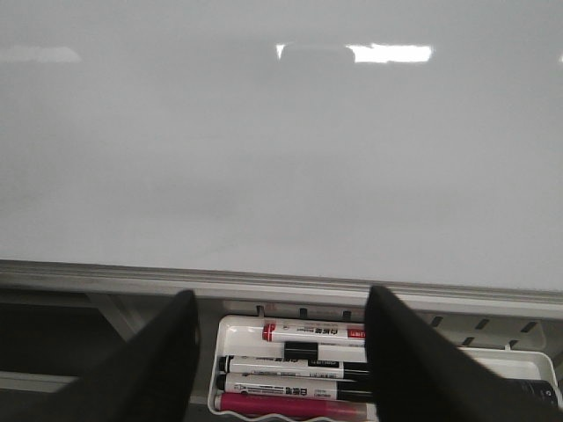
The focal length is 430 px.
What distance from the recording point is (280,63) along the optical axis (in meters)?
0.235

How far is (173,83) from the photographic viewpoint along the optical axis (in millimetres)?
244

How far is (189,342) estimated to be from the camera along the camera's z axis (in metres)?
0.102

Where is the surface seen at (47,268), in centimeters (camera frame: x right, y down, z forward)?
(-15.9, 4.5, 29.1)

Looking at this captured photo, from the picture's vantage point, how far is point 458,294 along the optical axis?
27.3 cm

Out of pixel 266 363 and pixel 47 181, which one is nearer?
pixel 47 181

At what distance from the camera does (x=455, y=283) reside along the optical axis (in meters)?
0.271

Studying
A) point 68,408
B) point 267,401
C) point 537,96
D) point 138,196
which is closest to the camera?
point 68,408

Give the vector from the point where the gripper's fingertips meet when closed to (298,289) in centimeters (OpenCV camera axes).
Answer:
(0.8, 2.5, 16.0)

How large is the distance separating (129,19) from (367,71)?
13.1 centimetres

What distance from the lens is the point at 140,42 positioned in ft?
0.780

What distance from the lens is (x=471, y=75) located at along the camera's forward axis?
228mm

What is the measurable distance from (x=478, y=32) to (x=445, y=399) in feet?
0.676

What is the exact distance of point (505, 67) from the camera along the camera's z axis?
8.88 inches

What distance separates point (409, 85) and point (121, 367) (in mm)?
205

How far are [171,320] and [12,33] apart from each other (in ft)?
0.755

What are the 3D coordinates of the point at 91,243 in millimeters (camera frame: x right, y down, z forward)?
(-127, 28, 284)

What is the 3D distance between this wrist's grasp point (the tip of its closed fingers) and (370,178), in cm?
15.1

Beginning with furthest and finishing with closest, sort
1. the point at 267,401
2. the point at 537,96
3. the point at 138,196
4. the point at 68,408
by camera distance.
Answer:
the point at 267,401, the point at 138,196, the point at 537,96, the point at 68,408

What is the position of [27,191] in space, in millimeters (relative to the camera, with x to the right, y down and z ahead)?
(-163, -7, 275)

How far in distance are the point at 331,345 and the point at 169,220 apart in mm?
209

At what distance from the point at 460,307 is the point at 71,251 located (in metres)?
0.254

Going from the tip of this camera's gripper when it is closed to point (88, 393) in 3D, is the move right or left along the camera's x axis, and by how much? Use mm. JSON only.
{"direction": "left", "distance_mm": 32}

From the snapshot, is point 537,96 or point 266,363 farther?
point 266,363

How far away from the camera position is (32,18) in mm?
239

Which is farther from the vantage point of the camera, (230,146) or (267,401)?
(267,401)

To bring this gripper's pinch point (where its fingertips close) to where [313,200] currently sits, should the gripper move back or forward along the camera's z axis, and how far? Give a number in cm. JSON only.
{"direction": "forward", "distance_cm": 14.3}
